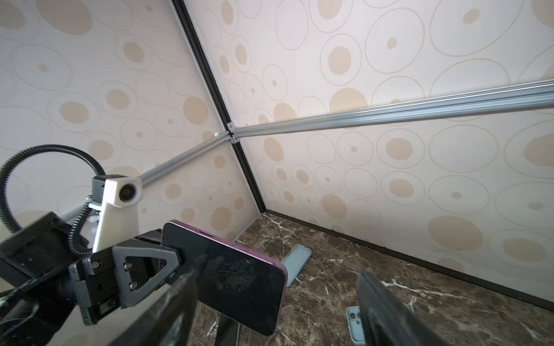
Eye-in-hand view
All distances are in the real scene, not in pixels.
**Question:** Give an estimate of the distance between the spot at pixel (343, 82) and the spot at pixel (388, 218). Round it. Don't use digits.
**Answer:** sixteen inches

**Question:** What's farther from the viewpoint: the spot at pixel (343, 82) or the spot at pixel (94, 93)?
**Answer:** the spot at pixel (94, 93)

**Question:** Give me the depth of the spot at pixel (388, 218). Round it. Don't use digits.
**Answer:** twenty-four inches

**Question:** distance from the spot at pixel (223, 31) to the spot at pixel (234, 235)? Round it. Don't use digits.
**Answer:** thirty-two inches

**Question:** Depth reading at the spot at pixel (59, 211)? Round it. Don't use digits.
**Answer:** twenty-one inches

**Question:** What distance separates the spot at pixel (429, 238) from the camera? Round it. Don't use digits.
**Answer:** twenty-one inches

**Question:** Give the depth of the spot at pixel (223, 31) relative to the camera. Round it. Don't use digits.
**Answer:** twenty-six inches

